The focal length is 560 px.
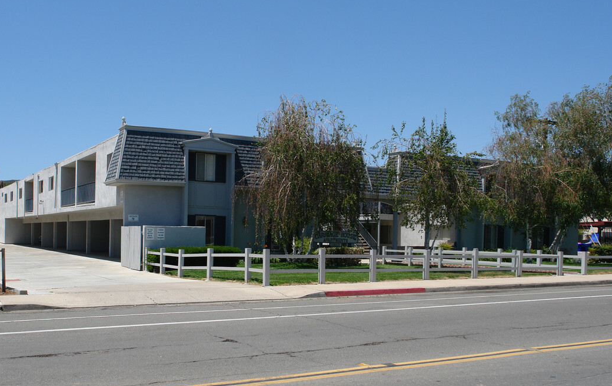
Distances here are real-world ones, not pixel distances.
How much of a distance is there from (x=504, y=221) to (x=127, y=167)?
1851 centimetres

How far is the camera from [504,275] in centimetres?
2185

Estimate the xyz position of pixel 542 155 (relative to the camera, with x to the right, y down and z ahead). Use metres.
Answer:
(11.79, -1.88, 28.36)

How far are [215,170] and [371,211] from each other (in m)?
8.17

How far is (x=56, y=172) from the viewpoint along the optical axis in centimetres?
3406

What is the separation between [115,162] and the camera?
78.2 ft

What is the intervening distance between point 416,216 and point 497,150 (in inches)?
316

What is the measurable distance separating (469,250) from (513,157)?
6256 millimetres

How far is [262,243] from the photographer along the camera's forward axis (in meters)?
25.7

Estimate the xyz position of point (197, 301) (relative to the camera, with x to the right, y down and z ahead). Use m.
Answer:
(-2.63, 2.63, 13.41)

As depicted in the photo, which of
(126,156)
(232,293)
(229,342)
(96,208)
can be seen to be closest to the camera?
(229,342)

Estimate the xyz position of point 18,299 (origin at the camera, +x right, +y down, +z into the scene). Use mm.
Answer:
(-6495, 2399, 12368)

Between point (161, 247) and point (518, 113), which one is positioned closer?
point (161, 247)

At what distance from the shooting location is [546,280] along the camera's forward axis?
19.9 meters

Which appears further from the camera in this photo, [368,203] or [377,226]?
[377,226]

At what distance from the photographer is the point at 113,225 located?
34.6 m

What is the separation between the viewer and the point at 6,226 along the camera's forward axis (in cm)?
5021

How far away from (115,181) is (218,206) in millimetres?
4740

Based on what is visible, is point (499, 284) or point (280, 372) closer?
point (280, 372)

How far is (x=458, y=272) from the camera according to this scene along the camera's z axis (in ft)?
70.7

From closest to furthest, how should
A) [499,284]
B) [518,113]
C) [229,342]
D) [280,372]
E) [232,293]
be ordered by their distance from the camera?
[280,372], [229,342], [232,293], [499,284], [518,113]

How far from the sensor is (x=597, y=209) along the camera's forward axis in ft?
96.2

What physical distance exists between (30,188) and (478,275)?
35.8 metres
